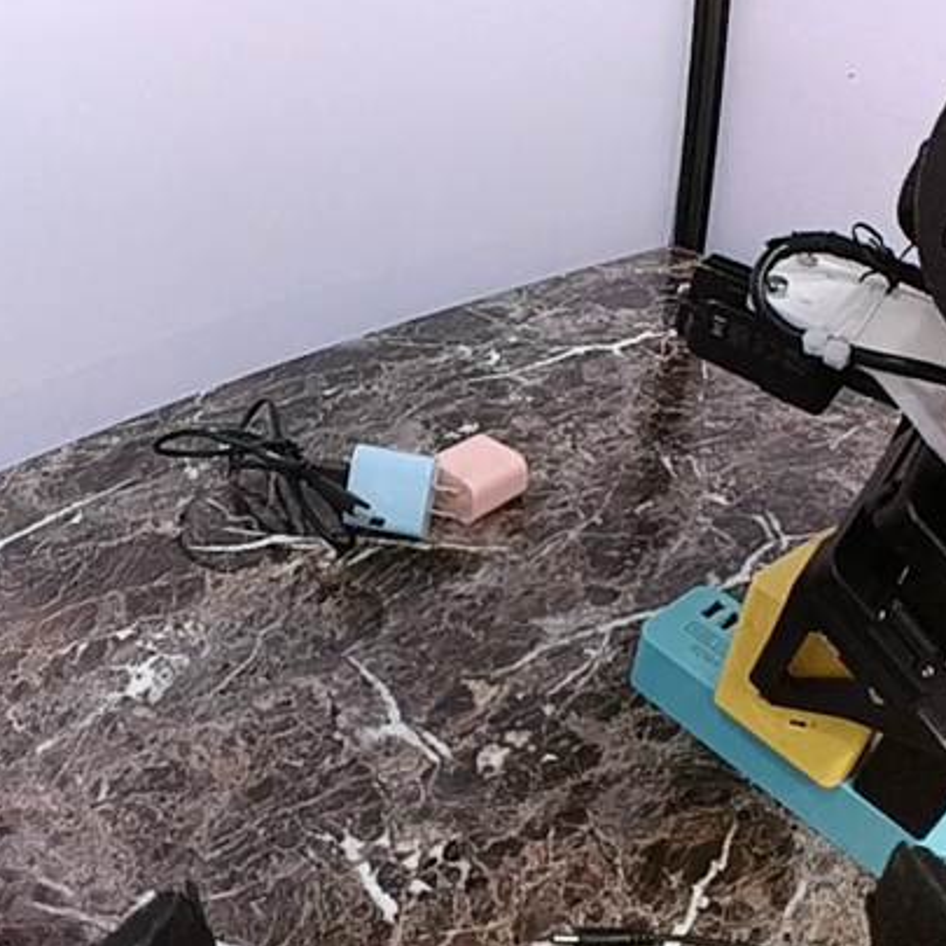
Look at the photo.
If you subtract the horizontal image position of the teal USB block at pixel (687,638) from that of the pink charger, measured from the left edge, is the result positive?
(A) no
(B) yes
A
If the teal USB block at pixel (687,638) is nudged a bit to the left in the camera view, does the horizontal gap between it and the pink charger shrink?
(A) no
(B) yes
B
